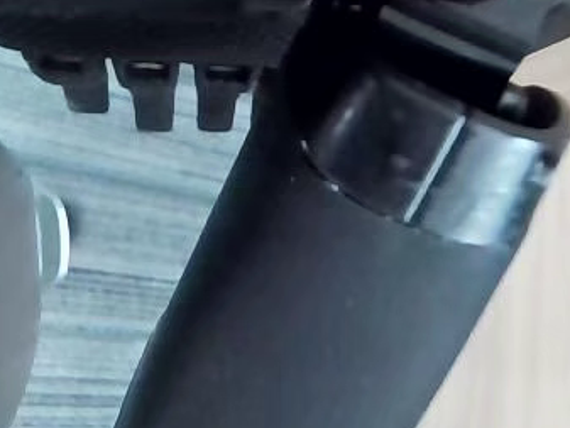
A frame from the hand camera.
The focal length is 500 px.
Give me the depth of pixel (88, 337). 19.3 inches
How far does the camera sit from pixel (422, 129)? 1.9 inches
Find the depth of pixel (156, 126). 6.6 inches
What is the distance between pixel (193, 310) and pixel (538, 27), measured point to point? 2.0 inches
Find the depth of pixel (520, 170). 2.0 inches
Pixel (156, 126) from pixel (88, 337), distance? 15.3 inches
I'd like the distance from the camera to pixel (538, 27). 2.4 inches
